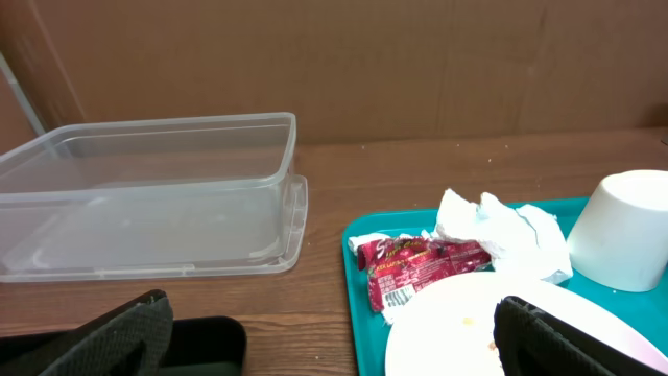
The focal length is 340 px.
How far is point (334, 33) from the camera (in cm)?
52.9
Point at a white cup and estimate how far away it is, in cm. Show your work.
Pixel: (618, 238)
Edge pixels: (617, 174), (617, 288)
Size in pixels = 288 − 174 = 114 px
Real size ≈ 10.1 cm
Distance = focal length × real size / size in pixels = 340 × 10.1 / 114 = 30.1 cm
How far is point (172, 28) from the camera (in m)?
0.527
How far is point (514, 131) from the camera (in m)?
0.612
